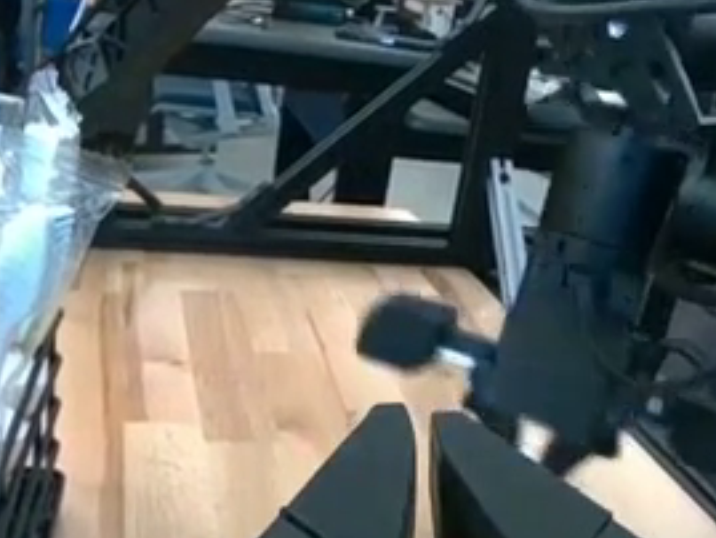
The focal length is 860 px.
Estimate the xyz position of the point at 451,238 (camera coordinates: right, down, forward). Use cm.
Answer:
(7.0, -2.3, 65.4)

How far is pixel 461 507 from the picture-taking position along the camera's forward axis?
86mm

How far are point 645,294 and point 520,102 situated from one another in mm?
339

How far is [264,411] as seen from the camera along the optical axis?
41.2cm

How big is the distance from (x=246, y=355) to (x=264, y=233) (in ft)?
0.603

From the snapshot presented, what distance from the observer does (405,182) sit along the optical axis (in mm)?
790

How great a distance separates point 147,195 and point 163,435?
29.4cm

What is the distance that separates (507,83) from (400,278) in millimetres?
165

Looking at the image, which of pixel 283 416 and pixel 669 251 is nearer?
pixel 669 251

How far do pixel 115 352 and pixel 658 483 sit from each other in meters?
0.278

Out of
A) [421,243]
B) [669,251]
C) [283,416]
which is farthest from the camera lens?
[421,243]

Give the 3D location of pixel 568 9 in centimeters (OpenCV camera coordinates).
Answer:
(8.2, -10.2, 34.3)

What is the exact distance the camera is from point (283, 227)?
2.104 feet

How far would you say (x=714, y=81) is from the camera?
338mm

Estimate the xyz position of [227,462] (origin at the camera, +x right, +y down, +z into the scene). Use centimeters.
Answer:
(-5.7, 8.4, 37.2)

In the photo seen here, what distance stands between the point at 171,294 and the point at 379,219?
0.674ft

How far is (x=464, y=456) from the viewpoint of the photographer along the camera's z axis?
92 millimetres

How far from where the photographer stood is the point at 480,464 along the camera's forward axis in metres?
0.089

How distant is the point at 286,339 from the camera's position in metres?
0.487

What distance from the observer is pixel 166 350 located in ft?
1.488

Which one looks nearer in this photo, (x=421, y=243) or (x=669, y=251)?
(x=669, y=251)

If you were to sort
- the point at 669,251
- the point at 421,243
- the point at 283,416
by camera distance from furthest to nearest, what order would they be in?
the point at 421,243 > the point at 283,416 > the point at 669,251
